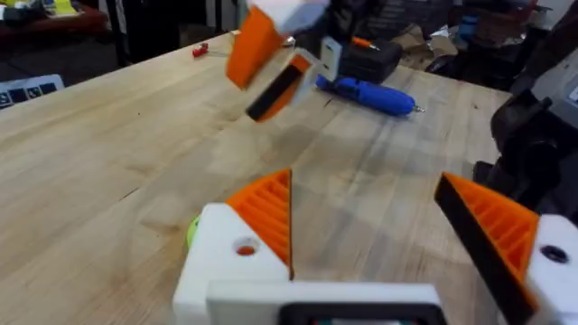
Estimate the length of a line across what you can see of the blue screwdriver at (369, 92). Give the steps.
Actual span ≈ 4.5 cm
Endpoints: (365, 106), (373, 84)
Span in pixels = √((373 - 365)² + (106 - 84)²) = 23 px
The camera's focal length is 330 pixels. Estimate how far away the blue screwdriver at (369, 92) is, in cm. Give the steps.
Depth = focal length · actual span / span in pixels = 330 · 4.5 / 23 = 64.6 cm
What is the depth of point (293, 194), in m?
0.43
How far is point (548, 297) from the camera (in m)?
0.10
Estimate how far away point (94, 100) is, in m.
0.58
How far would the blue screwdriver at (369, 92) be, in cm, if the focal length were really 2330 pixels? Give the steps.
Depth = focal length · actual span / span in pixels = 2330 · 4.5 / 23 = 455.9 cm
